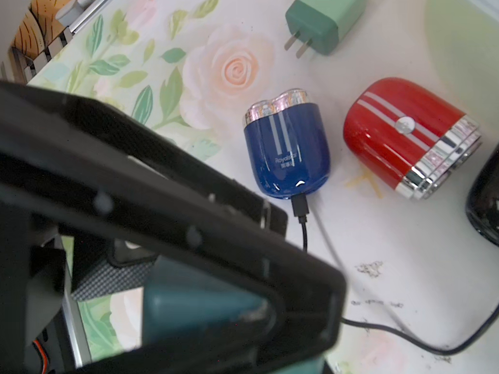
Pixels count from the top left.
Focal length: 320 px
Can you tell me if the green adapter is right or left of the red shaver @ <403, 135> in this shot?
left
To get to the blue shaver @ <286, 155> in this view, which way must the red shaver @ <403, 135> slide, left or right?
left
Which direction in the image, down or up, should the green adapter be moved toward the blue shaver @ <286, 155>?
down
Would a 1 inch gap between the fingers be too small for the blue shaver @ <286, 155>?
yes
